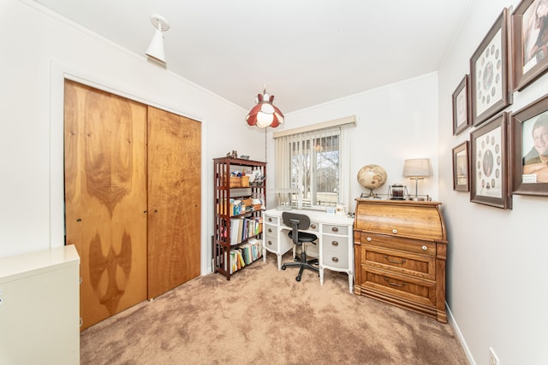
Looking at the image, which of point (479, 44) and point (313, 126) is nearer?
point (479, 44)

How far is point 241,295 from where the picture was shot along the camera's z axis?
2.01m

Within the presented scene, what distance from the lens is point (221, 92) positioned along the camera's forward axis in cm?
255

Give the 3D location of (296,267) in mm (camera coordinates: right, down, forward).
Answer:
(337, 1260, 2637)

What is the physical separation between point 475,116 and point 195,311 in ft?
9.33

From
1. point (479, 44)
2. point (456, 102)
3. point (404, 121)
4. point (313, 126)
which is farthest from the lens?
point (313, 126)

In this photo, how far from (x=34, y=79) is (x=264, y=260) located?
117 inches

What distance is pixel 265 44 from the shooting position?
5.52 feet

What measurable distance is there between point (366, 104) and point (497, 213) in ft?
6.53

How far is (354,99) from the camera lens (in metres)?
2.62

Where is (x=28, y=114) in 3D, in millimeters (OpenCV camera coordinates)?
(-1769, -494, 1279)

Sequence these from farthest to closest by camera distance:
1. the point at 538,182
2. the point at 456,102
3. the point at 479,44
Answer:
the point at 456,102, the point at 479,44, the point at 538,182

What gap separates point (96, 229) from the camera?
1.61 metres

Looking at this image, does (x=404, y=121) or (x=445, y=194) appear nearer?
(x=445, y=194)

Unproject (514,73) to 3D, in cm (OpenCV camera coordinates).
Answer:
(117, -53, 86)

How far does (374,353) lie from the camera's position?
1335mm

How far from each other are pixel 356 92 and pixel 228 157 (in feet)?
6.78

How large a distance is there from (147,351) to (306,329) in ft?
4.15

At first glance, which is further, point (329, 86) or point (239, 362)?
point (329, 86)

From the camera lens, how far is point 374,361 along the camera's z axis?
1.28 meters

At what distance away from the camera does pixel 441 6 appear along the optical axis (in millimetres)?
1322

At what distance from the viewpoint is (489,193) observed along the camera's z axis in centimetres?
106

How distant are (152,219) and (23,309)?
1.01 metres
